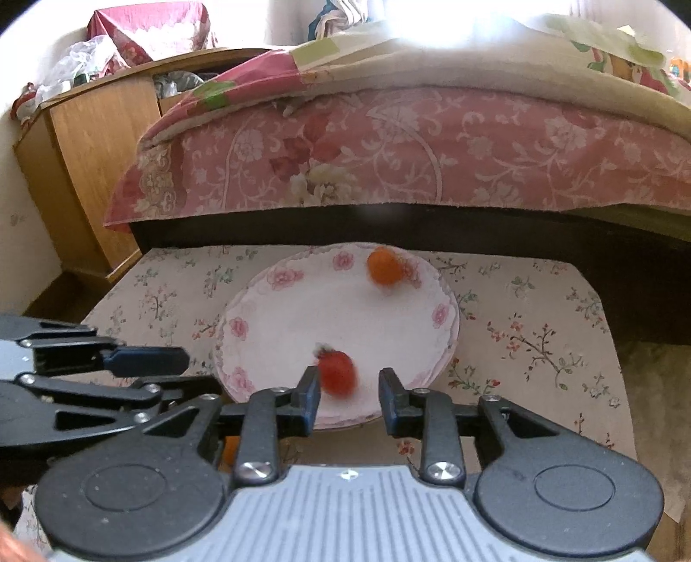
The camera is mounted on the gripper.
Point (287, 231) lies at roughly 0.36 meters from the camera.
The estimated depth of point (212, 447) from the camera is 0.07 meters.
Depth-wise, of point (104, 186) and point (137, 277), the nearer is point (137, 277).
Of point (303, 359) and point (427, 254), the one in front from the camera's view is point (303, 359).
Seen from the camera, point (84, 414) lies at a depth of 0.08 meters.
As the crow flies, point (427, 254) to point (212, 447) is 0.29 meters.
